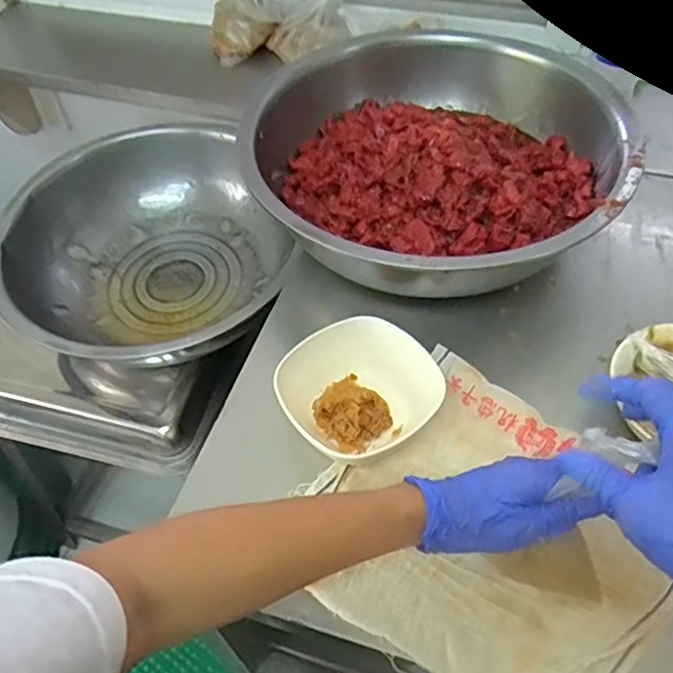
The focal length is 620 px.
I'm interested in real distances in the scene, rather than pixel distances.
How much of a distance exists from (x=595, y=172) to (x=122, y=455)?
2.249 ft

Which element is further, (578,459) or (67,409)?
(67,409)

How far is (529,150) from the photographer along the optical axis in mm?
750

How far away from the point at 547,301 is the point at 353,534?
0.371 metres

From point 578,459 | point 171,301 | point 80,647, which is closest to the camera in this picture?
point 80,647

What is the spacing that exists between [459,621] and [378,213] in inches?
15.83

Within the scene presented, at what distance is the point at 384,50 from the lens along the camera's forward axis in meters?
0.740

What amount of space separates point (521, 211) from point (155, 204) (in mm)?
577

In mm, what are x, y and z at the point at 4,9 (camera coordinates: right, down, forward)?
(-583, -574, 1086)

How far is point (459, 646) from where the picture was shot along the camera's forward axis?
459mm

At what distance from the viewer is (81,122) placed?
4.185 feet

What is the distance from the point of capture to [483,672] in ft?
1.468

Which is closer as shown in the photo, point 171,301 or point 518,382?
point 518,382

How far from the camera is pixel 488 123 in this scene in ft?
2.597

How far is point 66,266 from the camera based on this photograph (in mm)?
893

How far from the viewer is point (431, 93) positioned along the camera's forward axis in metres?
0.818

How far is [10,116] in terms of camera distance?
3.862ft

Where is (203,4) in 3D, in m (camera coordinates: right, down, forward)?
(-0.236, -0.589, 1.098)

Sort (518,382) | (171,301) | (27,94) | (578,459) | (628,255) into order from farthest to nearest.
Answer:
(27,94) > (171,301) > (628,255) > (518,382) > (578,459)

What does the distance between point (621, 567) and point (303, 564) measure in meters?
0.263

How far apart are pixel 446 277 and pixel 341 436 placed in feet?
0.672

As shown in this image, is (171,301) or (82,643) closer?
(82,643)

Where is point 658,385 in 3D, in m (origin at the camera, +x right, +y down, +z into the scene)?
(0.183, 0.028, 0.352)
